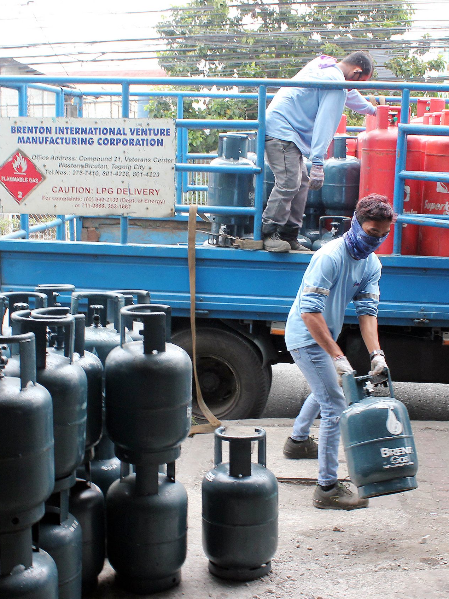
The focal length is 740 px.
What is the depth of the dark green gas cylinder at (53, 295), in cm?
367.6
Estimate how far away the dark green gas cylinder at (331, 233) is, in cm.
537.9
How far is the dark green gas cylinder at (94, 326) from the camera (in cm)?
343.8
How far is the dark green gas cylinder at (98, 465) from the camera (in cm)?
337.3
